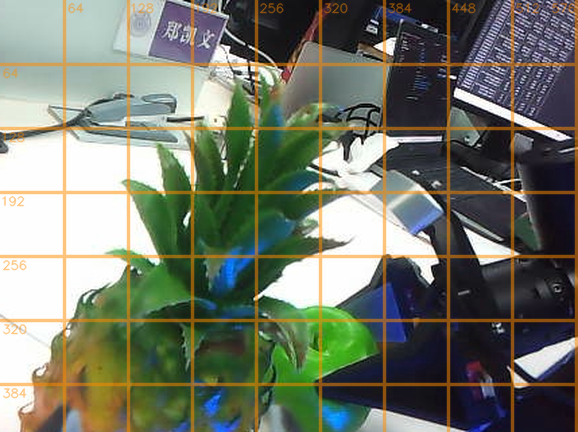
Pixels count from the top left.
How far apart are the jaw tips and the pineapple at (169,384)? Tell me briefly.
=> Right now, the pineapple at (169,384) is 143 mm from the gripper tips.
